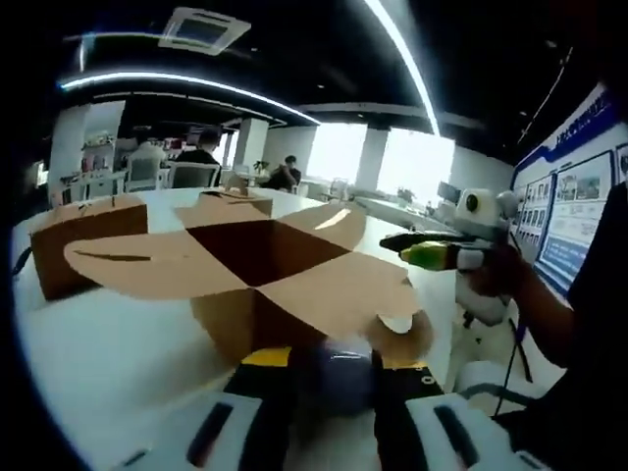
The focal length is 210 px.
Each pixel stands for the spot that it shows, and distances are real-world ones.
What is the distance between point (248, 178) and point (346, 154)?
2316mm

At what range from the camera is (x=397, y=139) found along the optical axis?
150.74 inches

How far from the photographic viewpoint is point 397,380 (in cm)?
7.3

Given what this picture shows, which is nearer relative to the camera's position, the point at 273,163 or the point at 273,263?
the point at 273,263

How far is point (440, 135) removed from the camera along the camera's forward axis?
3.26 m

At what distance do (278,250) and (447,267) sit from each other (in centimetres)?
17.3

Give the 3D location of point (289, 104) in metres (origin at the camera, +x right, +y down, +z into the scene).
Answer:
(-0.886, -3.351, 3.773)

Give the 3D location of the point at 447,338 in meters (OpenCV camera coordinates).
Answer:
(0.142, 0.103, 0.203)

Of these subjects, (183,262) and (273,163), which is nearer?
(183,262)

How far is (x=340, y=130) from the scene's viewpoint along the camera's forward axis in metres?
4.46

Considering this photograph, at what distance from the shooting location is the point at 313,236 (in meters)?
0.18

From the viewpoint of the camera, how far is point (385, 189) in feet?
13.86

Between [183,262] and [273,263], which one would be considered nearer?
[183,262]

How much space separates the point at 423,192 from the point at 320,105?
2961mm

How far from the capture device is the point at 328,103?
3671mm

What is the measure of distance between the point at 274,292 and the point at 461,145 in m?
4.50

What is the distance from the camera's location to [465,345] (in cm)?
124.4
